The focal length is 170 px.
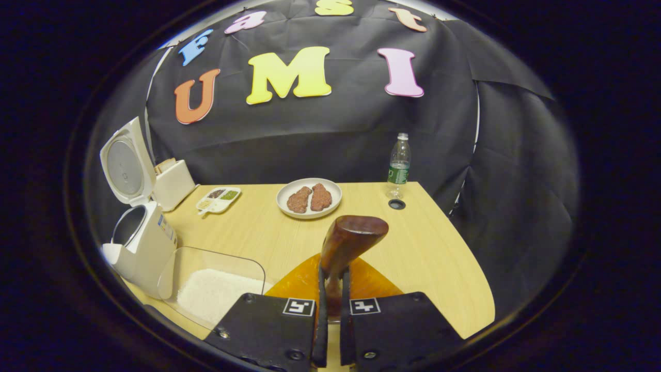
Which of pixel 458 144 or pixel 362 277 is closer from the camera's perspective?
pixel 362 277

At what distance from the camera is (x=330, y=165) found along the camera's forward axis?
0.684 meters

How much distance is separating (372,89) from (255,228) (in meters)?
0.690

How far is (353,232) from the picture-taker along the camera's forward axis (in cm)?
7.0

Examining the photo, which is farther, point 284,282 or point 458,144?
point 458,144

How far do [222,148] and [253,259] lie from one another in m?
0.596

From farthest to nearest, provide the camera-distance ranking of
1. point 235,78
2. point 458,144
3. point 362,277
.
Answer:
point 458,144 → point 235,78 → point 362,277

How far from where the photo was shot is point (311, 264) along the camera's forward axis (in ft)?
0.373

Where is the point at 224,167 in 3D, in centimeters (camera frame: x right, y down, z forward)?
(-51.1, -12.1, 66.4)

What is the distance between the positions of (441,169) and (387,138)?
353 millimetres

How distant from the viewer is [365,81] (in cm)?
51.8

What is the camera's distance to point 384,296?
0.071 m

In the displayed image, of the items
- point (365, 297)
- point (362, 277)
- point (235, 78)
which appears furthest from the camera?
point (235, 78)

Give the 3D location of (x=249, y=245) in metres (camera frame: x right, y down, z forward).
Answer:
(-0.199, 0.151, 0.344)

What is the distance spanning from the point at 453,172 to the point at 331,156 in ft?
2.122

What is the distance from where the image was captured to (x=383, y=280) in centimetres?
8.7

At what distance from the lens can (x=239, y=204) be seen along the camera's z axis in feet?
1.653

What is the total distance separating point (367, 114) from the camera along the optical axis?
584mm

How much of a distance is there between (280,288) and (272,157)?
2.162 feet

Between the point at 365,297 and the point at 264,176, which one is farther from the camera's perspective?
the point at 264,176

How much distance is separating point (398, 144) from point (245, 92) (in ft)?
2.144

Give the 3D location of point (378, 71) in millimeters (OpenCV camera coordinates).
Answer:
(193, -550, 492)

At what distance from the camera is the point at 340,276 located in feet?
0.316
